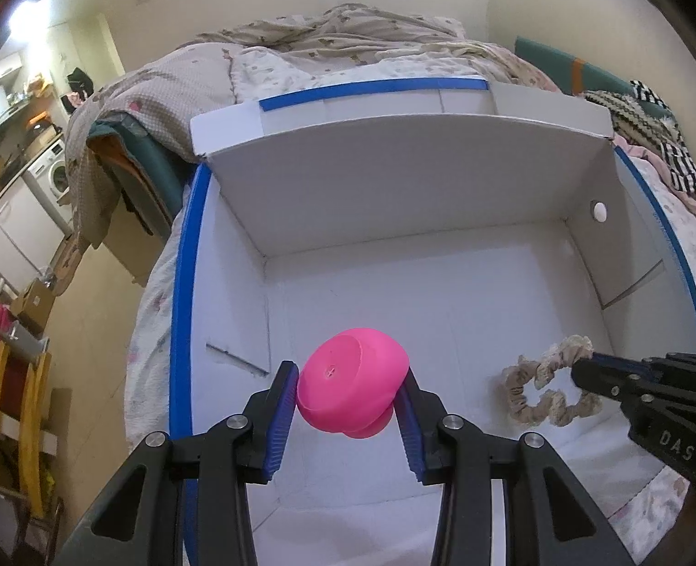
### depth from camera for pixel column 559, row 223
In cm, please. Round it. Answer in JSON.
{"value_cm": 24}

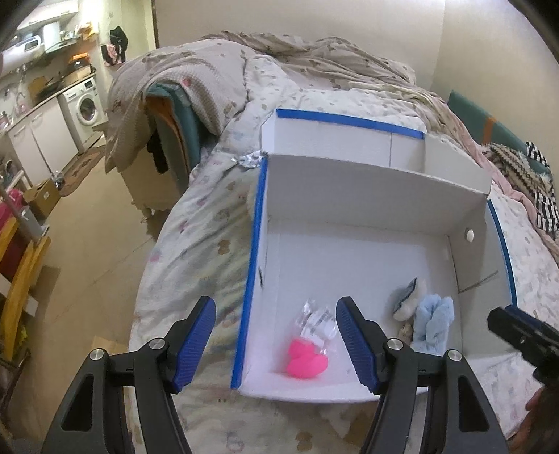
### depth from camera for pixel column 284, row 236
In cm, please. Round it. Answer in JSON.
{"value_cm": 32}

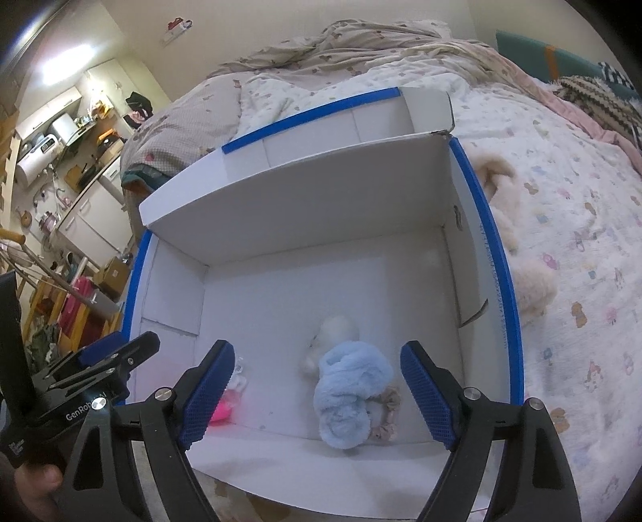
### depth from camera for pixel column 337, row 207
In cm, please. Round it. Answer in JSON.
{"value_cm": 22}

